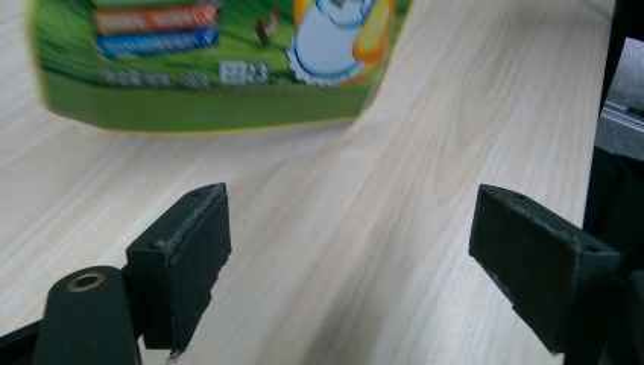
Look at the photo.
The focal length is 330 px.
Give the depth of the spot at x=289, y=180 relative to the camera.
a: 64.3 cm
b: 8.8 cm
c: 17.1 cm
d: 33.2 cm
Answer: c: 17.1 cm
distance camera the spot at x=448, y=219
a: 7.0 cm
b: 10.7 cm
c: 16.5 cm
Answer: c: 16.5 cm
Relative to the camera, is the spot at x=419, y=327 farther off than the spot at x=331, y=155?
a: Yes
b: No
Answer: b: No
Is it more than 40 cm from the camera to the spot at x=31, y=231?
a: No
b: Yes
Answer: a: No
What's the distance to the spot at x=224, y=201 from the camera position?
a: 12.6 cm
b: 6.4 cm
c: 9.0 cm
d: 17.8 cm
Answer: c: 9.0 cm
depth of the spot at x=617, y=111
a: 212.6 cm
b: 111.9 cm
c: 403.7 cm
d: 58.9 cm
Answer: b: 111.9 cm
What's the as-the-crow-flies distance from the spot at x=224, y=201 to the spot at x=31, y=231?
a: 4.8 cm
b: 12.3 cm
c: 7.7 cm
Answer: b: 12.3 cm
